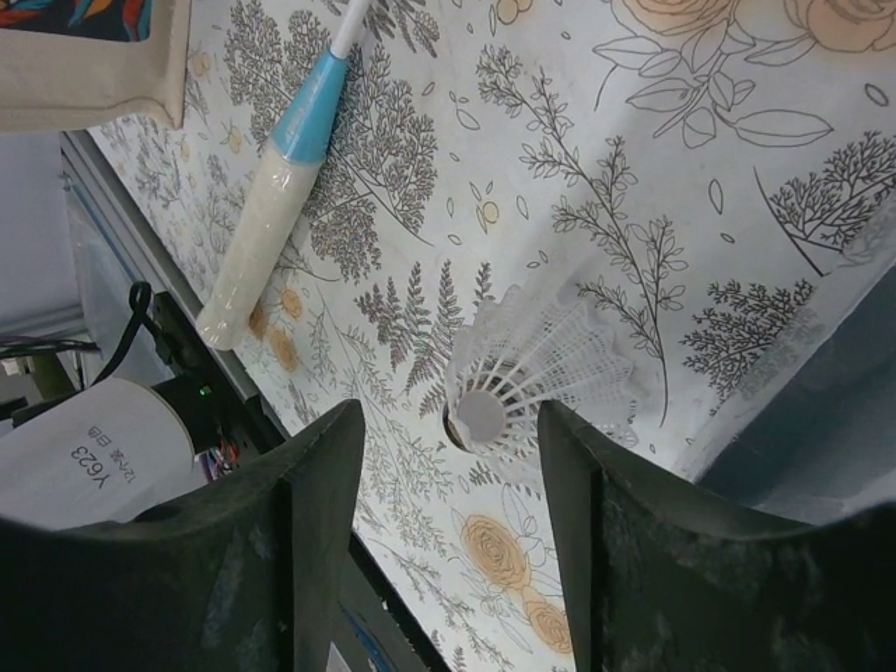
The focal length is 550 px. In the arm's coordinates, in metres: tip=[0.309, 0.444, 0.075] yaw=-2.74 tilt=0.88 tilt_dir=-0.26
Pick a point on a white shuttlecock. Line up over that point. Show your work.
White shuttlecock: at (529, 350)
Where the gripper would land: (567, 350)
Error right in the picture ≈ -0.014 m
Error up in the picture ≈ -0.003 m
Picture right, in the arm's axes = (cos(yaw), sin(yaw)) = (cos(-2.74), sin(-2.74)) = (-0.920, -0.391)
Picture up, in the arm's axes = (-sin(yaw), cos(yaw)) = (0.391, -0.920)
Move = error right × picture right + error up × picture up = -0.014 × (-0.920, -0.391) + (-0.003) × (0.391, -0.920) = (0.012, 0.008) m
Target = tip + move = (0.309, 0.444) + (0.012, 0.008) = (0.321, 0.452) m
Length of the move = √(0.012² + 0.008²) = 0.014 m
Lined up before the move (within 0.02 m)? 0.014 < 0.02, so yes
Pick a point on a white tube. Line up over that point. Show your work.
White tube: at (282, 188)
Where the gripper would land: (567, 350)
Error right in the picture ≈ -0.136 m
Error up in the picture ≈ 0.047 m
Picture right, in the arm's axes = (cos(yaw), sin(yaw)) = (cos(-2.74), sin(-2.74)) = (-0.920, -0.391)
Picture up, in the arm's axes = (-sin(yaw), cos(yaw)) = (0.391, -0.920)
Move = error right × picture right + error up × picture up = -0.136 × (-0.920, -0.391) + 0.047 × (0.391, -0.920) = (0.143, 0.010) m
Target = tip + move = (0.309, 0.444) + (0.143, 0.010) = (0.452, 0.454) m
Length of the move = √(0.143² + 0.010²) = 0.143 m
Lined up before the move (within 0.02 m)? 0.143 ≥ 0.02, so no
